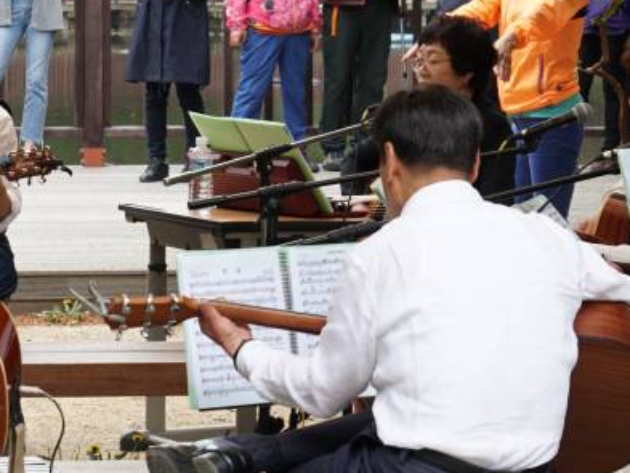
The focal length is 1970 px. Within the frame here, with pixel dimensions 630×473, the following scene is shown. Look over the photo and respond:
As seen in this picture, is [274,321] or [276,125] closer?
[274,321]

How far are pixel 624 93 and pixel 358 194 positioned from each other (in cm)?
114

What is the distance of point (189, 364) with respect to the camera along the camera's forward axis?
4327mm

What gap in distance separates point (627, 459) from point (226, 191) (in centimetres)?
264

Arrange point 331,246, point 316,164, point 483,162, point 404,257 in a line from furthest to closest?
1. point 316,164
2. point 483,162
3. point 331,246
4. point 404,257

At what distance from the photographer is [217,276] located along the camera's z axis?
4176mm

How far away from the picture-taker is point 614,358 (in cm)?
392

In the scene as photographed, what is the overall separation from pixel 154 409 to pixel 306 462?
269 centimetres

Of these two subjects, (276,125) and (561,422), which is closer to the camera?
(561,422)

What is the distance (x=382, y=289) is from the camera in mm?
3653

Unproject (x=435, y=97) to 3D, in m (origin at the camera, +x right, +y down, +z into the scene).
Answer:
(0.23, -0.27, 3.82)

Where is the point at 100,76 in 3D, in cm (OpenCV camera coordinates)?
(-132, -98, 1205)

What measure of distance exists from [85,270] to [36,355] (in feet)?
11.5

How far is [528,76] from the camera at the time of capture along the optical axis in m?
7.85

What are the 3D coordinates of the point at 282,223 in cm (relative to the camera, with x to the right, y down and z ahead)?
(-10, -4, 626)

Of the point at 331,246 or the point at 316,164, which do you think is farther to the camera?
the point at 316,164

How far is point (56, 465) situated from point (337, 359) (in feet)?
3.60

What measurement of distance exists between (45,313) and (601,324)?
5.22 meters

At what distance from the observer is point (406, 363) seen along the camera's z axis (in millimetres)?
3630

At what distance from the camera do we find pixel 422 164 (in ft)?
12.4

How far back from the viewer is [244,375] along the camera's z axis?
3.86 m

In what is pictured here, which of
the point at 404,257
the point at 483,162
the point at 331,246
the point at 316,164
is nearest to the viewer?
the point at 404,257

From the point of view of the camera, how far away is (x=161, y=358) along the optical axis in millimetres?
5341
